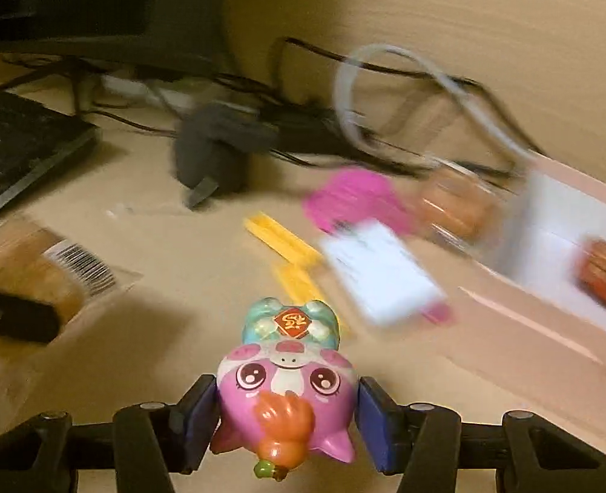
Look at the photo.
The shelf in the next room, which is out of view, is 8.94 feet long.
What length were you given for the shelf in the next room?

8.94 feet

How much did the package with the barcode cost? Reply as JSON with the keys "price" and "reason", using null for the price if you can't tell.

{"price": null, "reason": "I can't tell what the package cost from the photo."}

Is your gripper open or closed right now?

Closed around an object

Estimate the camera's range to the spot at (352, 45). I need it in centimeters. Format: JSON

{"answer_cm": 42.2}

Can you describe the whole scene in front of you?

I'm looking at a cluttered beige desk, with a shiny pink cartoon-animal figure between my gripper's jaws. Beyond it are yellow pieces, a white rectangular item, a bright pink object and a dark grey object, with a pale open box on the right and a package with a barcode on the left. Cables run along the back, near a keyboard and what looks like a monitor on the left.

